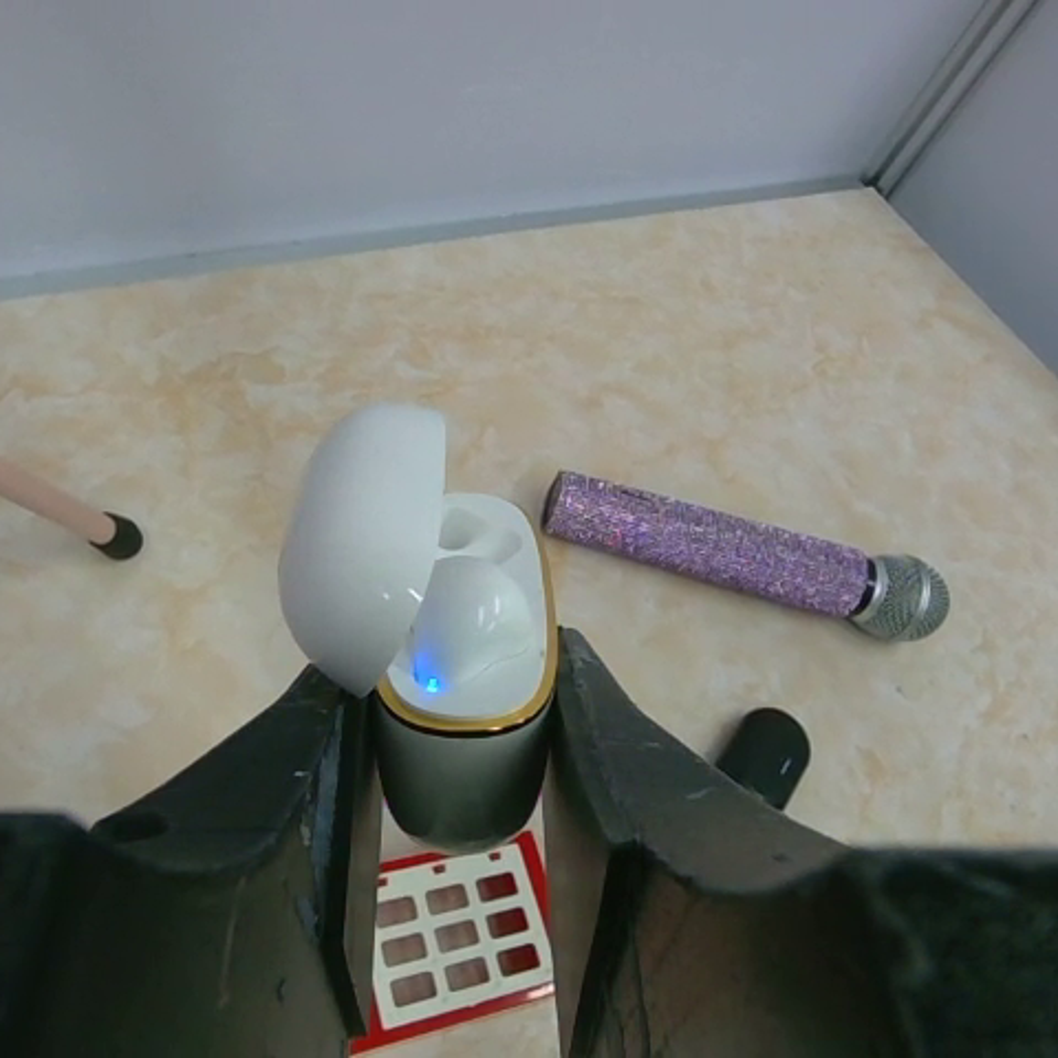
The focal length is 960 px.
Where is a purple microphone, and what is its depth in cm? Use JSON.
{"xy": [721, 549], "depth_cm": 52.2}
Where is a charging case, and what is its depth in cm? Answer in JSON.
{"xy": [408, 571], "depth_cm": 10.4}
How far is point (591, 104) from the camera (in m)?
0.675
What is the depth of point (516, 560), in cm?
12.0
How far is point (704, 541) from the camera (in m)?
0.521
